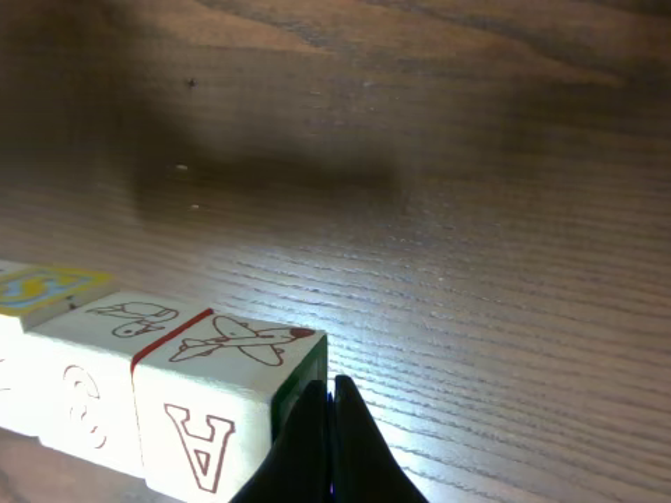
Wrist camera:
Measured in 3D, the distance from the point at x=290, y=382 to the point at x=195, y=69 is 15.2 centimeters.
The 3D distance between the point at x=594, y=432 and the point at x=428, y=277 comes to 8.3 centimeters.
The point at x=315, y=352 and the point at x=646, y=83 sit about 14.6 centimeters from each other.
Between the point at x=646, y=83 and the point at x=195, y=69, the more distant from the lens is the point at x=195, y=69.
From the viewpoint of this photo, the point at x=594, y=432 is 17.0 centimeters away.
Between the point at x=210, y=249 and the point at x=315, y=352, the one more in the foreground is the point at x=315, y=352.
